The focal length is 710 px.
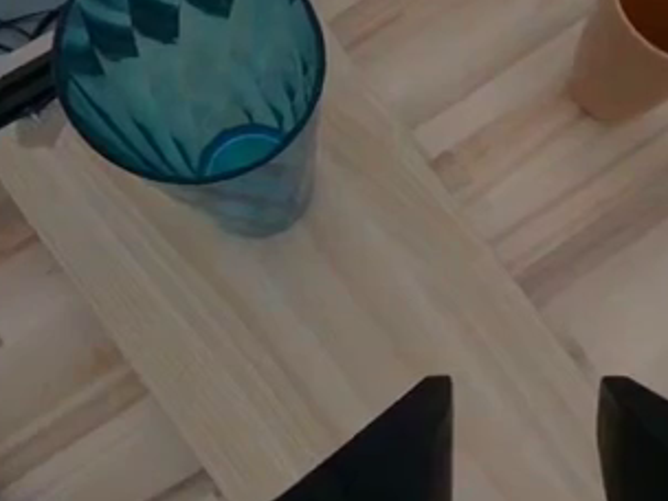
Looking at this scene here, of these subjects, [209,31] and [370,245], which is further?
[370,245]

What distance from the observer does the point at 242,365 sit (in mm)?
394

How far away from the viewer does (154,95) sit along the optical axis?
32.5 cm

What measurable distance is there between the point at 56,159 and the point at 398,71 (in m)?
0.208

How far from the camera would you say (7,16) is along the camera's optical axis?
1394 mm

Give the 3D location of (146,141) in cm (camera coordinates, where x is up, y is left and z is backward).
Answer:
(4.5, 7.7, -32.3)

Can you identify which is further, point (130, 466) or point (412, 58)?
point (412, 58)

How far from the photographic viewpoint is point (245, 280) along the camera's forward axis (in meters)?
0.403

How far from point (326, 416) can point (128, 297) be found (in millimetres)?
123

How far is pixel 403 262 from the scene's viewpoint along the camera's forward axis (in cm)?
40.1

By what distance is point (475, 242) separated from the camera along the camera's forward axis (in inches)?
15.85

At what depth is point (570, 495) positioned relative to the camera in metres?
0.374

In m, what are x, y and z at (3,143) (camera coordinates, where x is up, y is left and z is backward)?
(0.056, 0.174, -0.421)

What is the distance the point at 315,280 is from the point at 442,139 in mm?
133

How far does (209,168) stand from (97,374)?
14.1cm

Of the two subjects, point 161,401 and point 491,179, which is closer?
point 161,401

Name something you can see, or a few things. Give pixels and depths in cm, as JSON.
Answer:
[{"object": "tall teal cup", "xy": [192, 78], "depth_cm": 34.0}]

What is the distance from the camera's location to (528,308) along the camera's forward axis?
39.5cm
